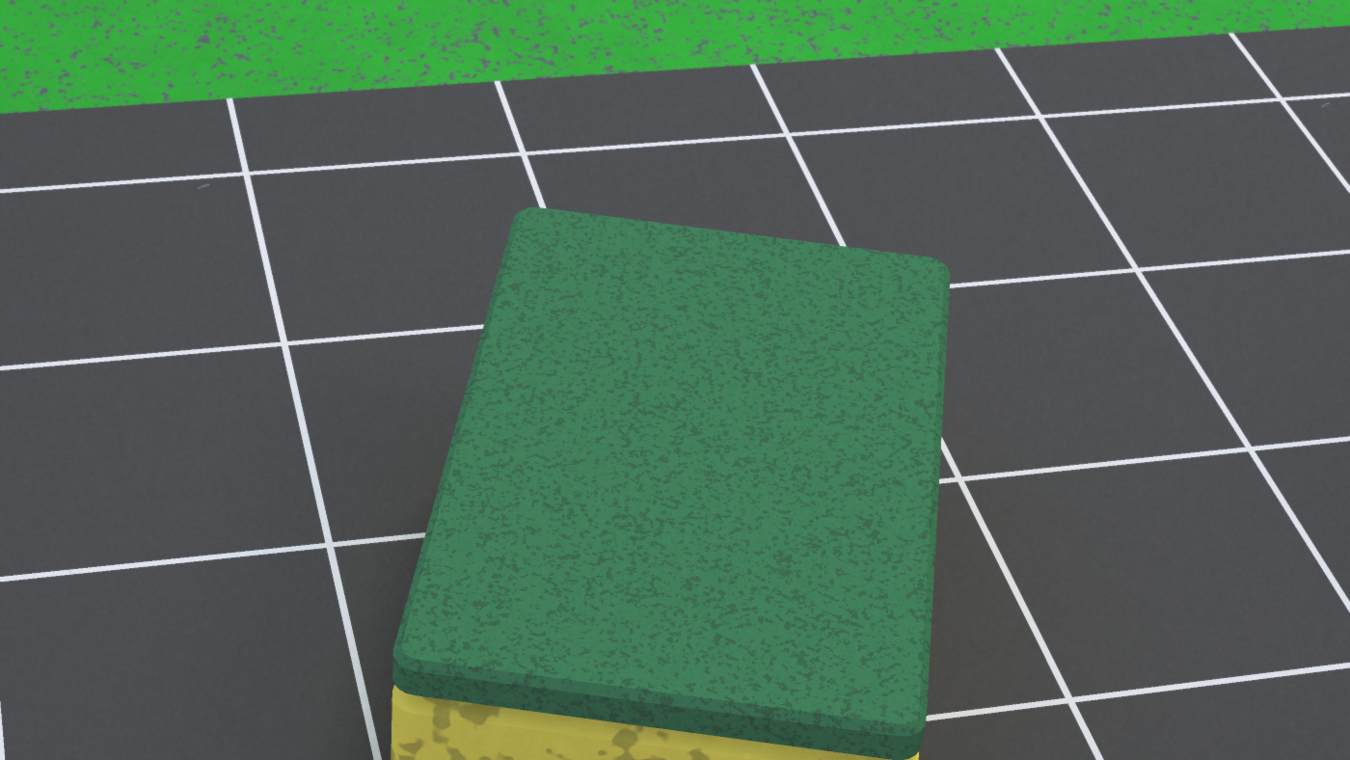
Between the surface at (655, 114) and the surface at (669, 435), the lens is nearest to the surface at (669, 435).
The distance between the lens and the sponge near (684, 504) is 35.3 centimeters.
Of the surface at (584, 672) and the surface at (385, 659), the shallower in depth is the surface at (584, 672).
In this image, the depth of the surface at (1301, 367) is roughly 45.2 centimeters.
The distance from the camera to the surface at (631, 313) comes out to 38.4 centimeters.
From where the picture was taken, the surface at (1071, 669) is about 39.1 centimeters away.
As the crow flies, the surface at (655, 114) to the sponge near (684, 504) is 15.9 centimeters.
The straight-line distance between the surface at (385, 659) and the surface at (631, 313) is 5.9 centimeters.
